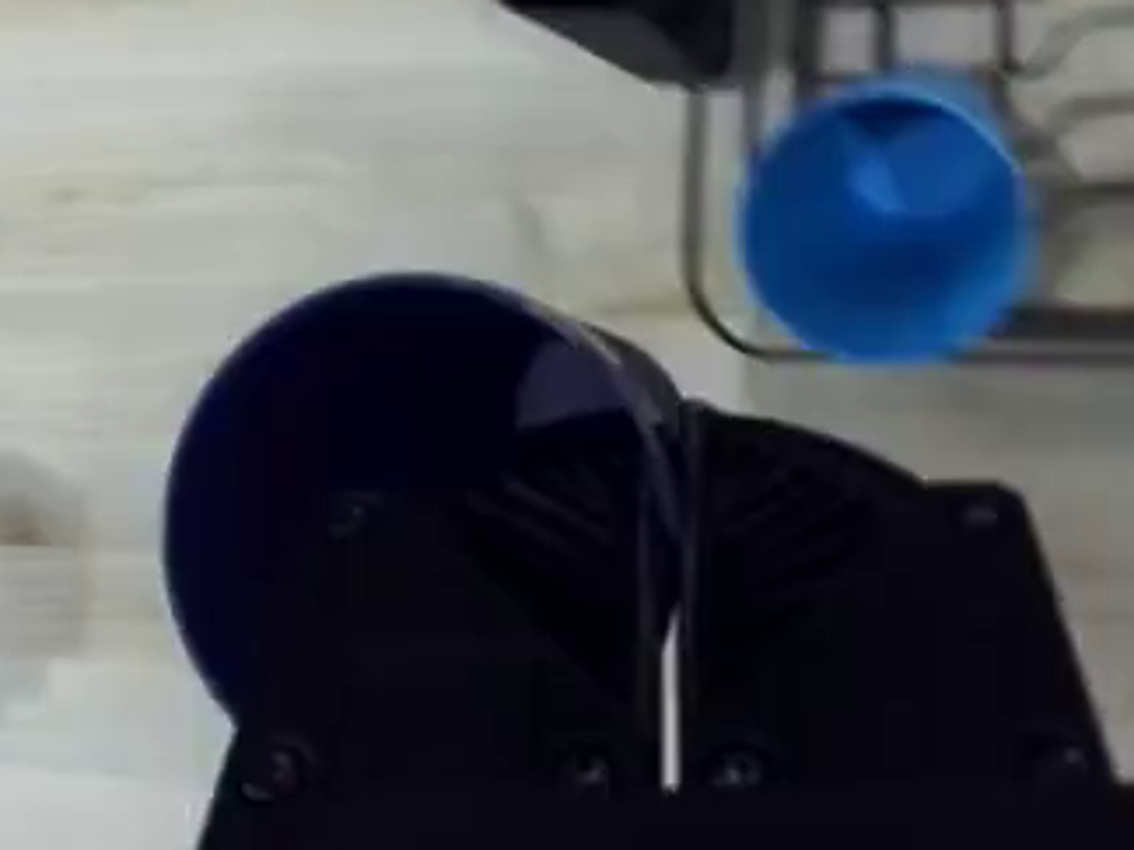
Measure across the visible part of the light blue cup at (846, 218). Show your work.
Actual size ≈ 8.7 cm
Endpoints: (740, 218), (1030, 218)
Size in the image = 1030 - 740 = 290 px
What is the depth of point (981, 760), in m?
0.12
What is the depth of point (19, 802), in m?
0.53
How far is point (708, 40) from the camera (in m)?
0.39
